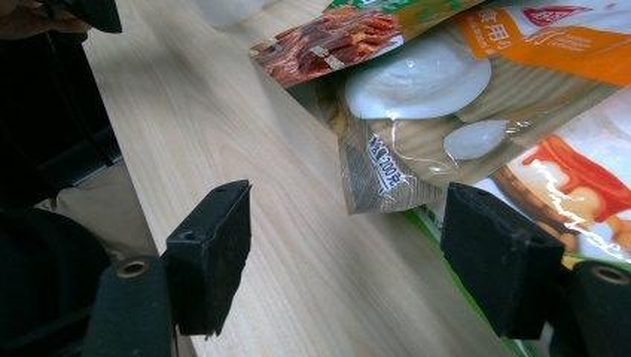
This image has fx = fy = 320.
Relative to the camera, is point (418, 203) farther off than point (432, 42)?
Nope
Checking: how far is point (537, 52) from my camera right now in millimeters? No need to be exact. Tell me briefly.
162 millimeters.
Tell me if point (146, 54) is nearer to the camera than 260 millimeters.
Nope
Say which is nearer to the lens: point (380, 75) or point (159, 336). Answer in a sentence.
Point (159, 336) is closest.
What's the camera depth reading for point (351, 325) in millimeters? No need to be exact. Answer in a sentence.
Its depth is about 152 millimeters.
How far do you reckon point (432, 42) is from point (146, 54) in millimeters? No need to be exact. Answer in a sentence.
I get 300 millimeters.
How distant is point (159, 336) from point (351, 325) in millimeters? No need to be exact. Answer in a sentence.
It's about 120 millimeters.
